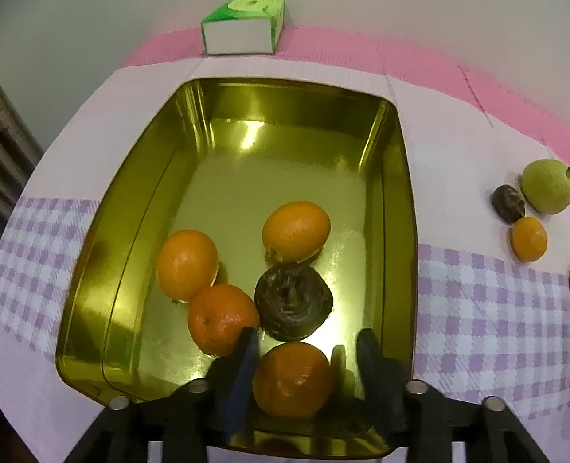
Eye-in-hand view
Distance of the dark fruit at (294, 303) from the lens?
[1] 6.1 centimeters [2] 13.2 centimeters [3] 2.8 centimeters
[2] 13.2 centimeters
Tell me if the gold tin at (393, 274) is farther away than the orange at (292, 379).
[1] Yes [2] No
[1] Yes
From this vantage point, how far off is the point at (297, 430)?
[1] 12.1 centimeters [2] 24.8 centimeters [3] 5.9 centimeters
[1] 12.1 centimeters
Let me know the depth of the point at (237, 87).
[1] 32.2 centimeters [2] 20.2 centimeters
[2] 20.2 centimeters
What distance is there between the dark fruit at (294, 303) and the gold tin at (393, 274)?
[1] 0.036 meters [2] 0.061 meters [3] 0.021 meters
[2] 0.061 meters
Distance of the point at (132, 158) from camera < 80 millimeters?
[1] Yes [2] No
[2] No
